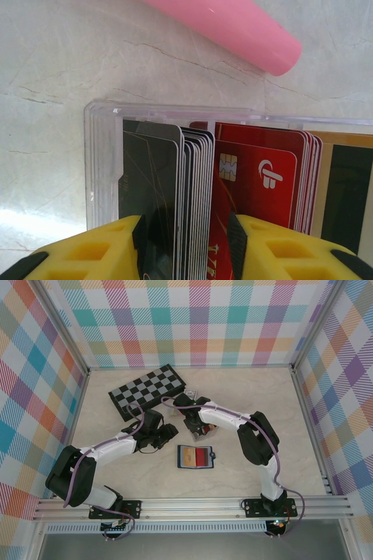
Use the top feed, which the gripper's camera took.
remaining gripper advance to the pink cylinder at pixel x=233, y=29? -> 54 millimeters
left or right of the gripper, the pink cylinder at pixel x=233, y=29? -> right
